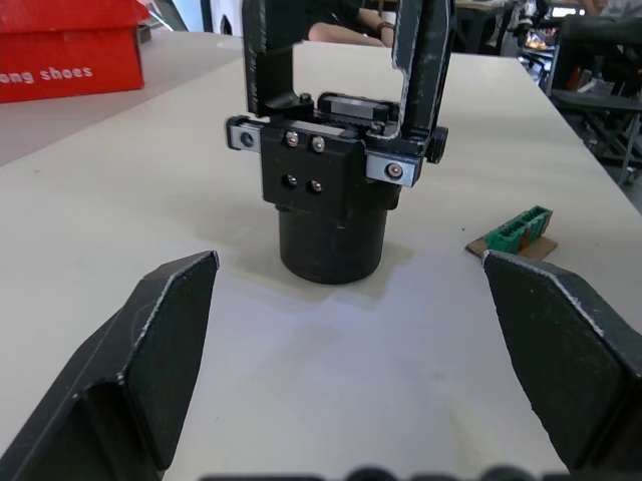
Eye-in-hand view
Measure the straight-line distance from the surface at (288, 431) to the surface at (316, 332). Report lengths in cm. No need to be exact. Say it as you would aloud.
four centimetres
camera-to-surface at (119, 42) minus camera-to-surface at (122, 459) (cm)? No need to be exact. Say it as you would aloud.
thirty-one centimetres
Determine whether the surface at (504, 230) is positioned farther from the camera than the surface at (149, 453). Write 1 for yes and 0 for no.
1
For this image, determine the depth of the surface at (453, 451). Report lengths in cm. No need to be exact. Say it as you would aloud.
eleven centimetres
